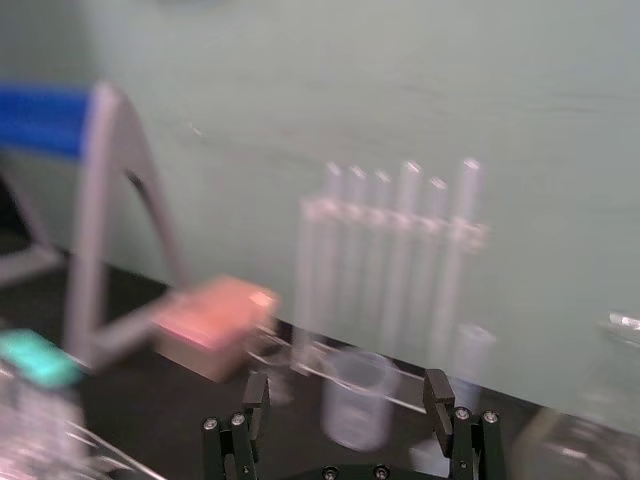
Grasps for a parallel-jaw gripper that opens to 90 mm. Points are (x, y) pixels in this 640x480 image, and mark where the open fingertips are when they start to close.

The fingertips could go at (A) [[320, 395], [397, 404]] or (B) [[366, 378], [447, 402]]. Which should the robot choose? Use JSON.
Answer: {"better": "A", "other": "finger_hits_object"}

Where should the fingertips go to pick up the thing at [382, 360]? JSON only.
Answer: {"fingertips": [[314, 388], [402, 401]]}

